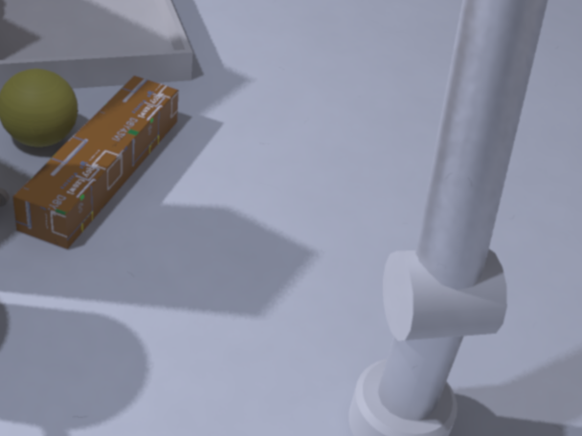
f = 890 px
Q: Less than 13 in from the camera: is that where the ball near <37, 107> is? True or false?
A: False.
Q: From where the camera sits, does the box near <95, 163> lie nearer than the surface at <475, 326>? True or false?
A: False.
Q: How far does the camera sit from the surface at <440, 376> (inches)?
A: 21.3 in.
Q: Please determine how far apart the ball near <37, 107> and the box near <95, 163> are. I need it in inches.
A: 2.8 in.
